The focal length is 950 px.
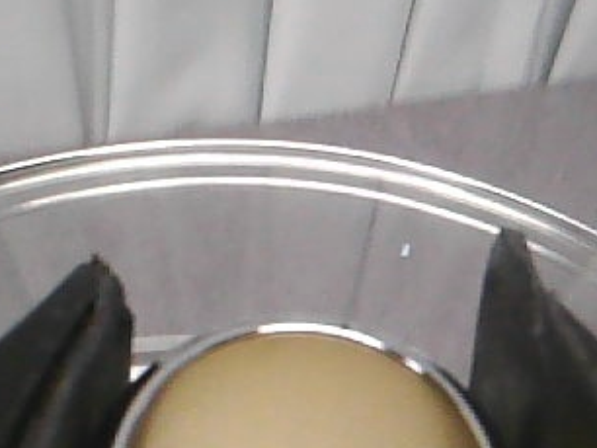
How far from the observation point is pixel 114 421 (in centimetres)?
10.2

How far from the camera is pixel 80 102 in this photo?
0.534 meters

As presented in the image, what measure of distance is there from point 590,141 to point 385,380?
546 mm

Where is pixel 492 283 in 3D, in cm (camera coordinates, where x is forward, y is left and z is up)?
(12.3, -2.5, -0.8)

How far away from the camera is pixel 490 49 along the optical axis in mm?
632

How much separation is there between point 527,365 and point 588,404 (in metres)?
0.016

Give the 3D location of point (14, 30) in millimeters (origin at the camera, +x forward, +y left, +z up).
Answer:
(484, 144, 99)

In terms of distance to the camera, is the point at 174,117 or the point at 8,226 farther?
the point at 174,117

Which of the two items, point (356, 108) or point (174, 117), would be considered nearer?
point (174, 117)

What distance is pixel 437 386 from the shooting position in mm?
105

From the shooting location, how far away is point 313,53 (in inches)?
22.52

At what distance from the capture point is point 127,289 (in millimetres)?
248

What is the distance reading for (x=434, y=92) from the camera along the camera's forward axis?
63.3 centimetres

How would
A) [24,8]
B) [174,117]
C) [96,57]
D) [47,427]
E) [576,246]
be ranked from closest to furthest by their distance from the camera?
[47,427] < [576,246] < [24,8] < [96,57] < [174,117]

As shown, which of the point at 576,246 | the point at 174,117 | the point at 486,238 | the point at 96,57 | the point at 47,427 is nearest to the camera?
the point at 47,427

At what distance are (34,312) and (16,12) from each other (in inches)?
16.04

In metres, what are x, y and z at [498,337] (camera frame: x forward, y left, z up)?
(0.117, -0.024, -0.014)

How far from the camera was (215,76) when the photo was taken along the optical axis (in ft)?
1.843

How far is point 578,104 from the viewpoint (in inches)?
25.51

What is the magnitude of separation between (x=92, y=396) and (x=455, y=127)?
1.732 feet

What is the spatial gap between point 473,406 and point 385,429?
0.011 meters

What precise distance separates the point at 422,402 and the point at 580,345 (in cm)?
1.7

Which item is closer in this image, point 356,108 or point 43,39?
point 43,39
